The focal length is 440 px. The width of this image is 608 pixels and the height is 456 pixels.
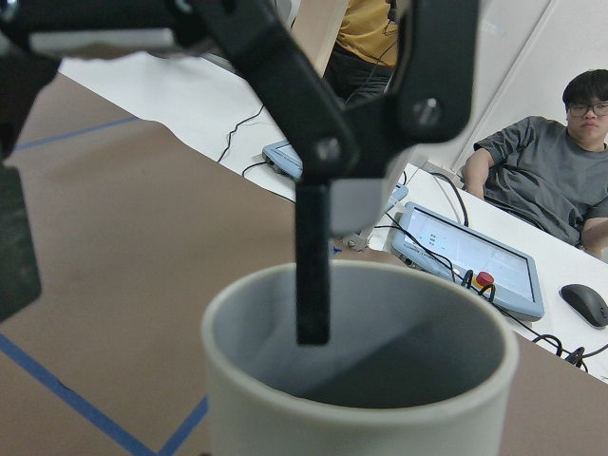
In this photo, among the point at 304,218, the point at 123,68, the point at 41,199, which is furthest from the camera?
the point at 123,68

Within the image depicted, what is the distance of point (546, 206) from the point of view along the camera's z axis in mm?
1557

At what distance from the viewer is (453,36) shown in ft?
0.316

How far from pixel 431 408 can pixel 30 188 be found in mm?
542

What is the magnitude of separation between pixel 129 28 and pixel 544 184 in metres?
1.739

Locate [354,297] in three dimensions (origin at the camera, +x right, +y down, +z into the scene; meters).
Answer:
(0.016, 0.023, 0.143)

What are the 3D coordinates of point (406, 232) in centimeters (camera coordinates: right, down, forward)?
(19.7, 1.1, 85.7)

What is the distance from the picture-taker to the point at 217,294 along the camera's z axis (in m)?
0.467

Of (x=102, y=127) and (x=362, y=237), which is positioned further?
(x=102, y=127)

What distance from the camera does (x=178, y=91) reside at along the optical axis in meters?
1.142

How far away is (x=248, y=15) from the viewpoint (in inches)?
3.60

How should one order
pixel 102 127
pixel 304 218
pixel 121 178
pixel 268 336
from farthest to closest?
pixel 102 127 → pixel 121 178 → pixel 268 336 → pixel 304 218

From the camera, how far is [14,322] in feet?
1.198

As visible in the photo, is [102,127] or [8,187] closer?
[8,187]

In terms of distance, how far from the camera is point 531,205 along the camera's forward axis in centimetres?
154.9

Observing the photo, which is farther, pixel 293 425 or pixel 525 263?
pixel 525 263

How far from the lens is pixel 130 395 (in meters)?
0.348

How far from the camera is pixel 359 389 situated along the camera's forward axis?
5.90 inches

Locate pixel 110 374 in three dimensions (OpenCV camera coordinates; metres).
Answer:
(-0.158, 0.121, 0.357)

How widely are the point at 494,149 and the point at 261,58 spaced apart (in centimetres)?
181.1

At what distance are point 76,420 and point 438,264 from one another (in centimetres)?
63.9

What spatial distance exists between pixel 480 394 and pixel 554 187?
5.673ft

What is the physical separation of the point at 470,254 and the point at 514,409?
448 millimetres
